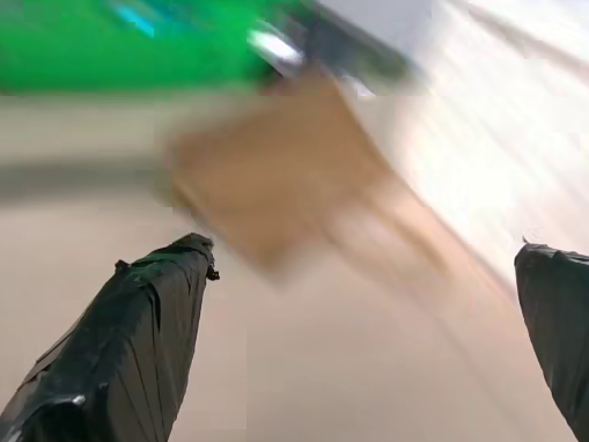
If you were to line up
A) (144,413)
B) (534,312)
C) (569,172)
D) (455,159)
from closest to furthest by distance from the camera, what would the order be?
(144,413) < (534,312) < (569,172) < (455,159)

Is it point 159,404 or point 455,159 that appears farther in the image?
point 455,159

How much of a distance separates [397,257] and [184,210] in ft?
0.571

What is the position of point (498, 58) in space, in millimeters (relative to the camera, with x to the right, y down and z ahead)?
(150, -120, 330)

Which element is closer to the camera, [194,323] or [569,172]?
[194,323]

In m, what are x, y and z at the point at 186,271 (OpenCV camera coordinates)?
(-0.020, 0.009, 0.085)

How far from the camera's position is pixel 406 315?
317 millimetres

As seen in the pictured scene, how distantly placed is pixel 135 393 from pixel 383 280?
0.963 ft

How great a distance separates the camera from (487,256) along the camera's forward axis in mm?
378

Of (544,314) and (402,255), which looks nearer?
(544,314)

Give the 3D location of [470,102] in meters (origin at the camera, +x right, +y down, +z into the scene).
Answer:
(0.142, -0.095, 0.362)

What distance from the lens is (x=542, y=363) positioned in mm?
86

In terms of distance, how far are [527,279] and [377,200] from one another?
1.045 feet

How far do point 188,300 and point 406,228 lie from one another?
1.085ft

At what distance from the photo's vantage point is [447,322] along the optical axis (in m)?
0.317

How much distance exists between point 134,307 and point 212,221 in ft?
0.928

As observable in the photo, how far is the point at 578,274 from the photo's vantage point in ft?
0.247

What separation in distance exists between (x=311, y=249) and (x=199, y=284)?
25.9 centimetres

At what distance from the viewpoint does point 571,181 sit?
30.0 cm

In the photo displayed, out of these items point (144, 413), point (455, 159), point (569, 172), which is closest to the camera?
point (144, 413)

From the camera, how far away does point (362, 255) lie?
358 millimetres

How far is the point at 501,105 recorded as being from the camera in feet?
1.103

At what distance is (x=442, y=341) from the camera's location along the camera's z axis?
0.302m
